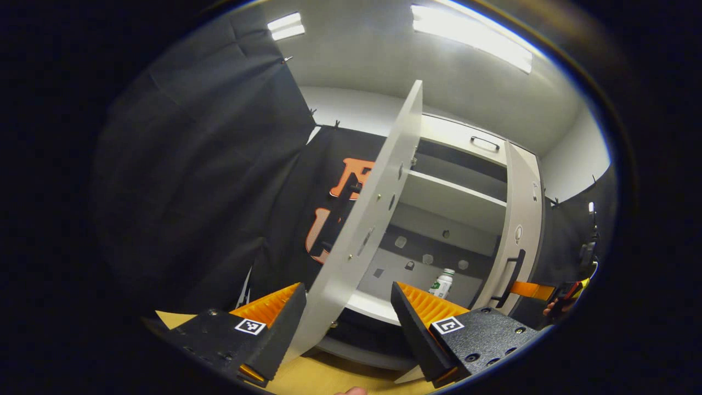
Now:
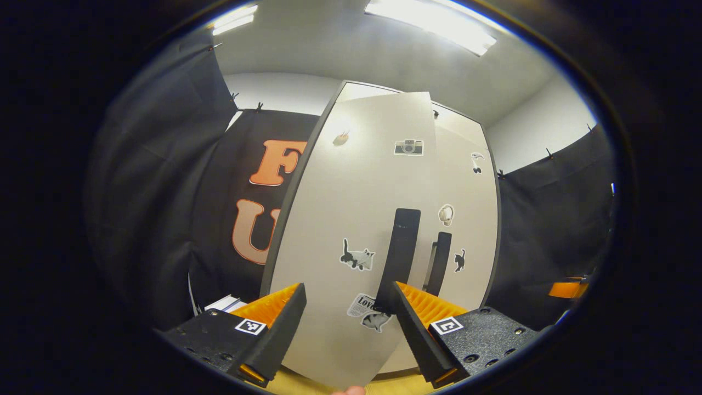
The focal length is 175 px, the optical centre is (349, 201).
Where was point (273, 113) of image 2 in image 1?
[349, 132]
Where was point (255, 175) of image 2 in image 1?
[335, 188]
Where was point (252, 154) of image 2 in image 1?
[331, 169]
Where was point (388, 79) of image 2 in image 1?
[452, 101]
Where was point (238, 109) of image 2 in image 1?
[316, 125]
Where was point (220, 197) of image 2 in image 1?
[299, 203]
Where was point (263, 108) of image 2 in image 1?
[340, 126]
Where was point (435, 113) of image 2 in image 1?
[495, 148]
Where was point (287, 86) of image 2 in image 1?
[358, 104]
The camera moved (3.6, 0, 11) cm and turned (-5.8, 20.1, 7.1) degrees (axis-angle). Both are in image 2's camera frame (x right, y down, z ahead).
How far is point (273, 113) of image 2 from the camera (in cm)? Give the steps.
Match in image 1: (349, 132)
Lens distortion: too large to triangulate
Estimated depth ≈ 92.3 cm
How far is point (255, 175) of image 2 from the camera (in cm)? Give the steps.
Match in image 1: (335, 188)
Lens distortion: too large to triangulate
Estimated depth ≈ 76.2 cm
